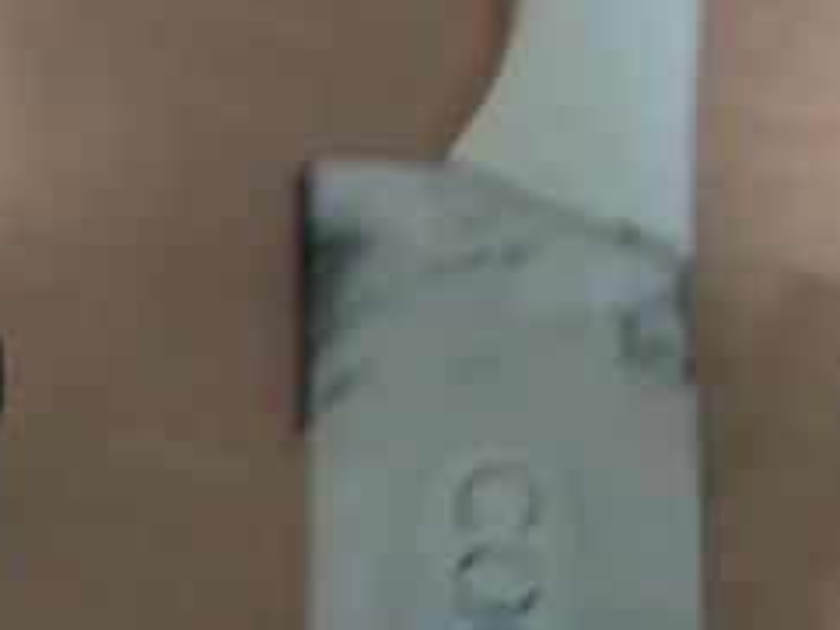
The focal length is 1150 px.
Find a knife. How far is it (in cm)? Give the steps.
Position in the image: (505, 491)
Endpoints: (309, 380), (690, 388)
Span in pixels = sqrt((690 - 309)**2 + (388 - 380)**2) = 381 px
Real span ~ 4.4 cm
Distance from the camera = focal length * real span / span in pixels = 1150 * 4.4 / 381 = 13.3 cm
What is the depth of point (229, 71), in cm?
14.5
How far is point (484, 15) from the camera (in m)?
0.150
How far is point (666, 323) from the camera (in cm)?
13.5
